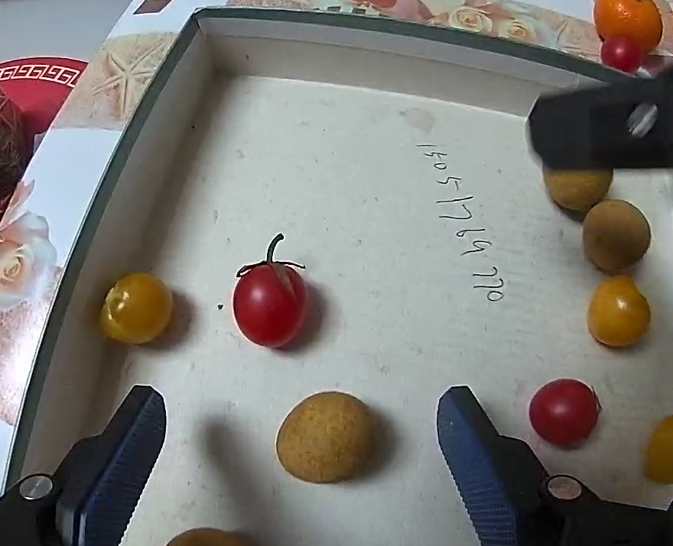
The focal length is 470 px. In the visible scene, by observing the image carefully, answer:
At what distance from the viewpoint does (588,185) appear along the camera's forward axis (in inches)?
5.52

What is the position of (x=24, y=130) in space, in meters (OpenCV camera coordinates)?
(-0.341, -0.158, 0.420)

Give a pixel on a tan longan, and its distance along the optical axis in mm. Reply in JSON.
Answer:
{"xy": [325, 437], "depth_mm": 111}

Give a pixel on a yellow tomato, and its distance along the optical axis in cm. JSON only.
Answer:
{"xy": [136, 307], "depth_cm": 12.9}

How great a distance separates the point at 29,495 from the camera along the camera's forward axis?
66 millimetres

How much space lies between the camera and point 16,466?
100 millimetres

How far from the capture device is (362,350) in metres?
0.141

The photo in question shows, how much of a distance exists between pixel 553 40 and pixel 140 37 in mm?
208

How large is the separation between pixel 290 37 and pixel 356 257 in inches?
3.53

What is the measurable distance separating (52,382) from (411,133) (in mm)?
149

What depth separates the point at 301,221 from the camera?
15.8cm

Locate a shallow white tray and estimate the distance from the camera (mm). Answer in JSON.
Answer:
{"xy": [220, 53], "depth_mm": 176}

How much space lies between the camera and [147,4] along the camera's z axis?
214mm

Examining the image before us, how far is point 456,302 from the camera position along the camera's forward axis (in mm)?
146

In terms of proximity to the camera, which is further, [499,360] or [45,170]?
[45,170]

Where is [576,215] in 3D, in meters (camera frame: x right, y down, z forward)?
(0.089, -0.021, 0.158)

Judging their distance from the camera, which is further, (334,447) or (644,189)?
(644,189)

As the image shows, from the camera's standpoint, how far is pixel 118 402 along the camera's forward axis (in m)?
0.137

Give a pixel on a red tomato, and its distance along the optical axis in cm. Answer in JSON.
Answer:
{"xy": [270, 303], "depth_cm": 12.8}

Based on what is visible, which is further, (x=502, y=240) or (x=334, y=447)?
(x=502, y=240)

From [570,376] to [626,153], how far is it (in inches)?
3.27
